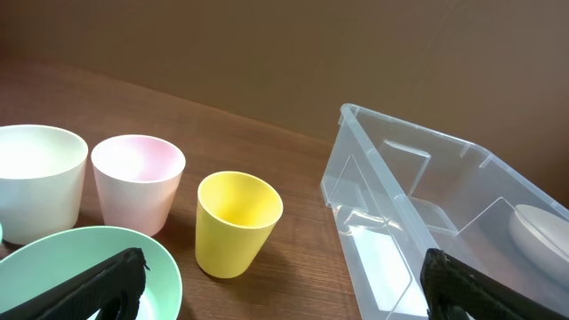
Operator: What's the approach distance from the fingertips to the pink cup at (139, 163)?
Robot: 19.2 cm
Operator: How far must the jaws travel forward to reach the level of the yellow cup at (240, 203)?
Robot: 17.9 cm
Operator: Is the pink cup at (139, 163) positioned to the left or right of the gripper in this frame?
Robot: left
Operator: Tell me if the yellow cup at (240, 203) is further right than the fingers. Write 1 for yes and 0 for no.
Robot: 0
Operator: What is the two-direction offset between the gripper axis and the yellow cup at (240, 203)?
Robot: left: 4.6 cm, then down: 10.0 cm
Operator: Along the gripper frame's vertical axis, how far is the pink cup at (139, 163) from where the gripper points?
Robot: down: 6.0 cm
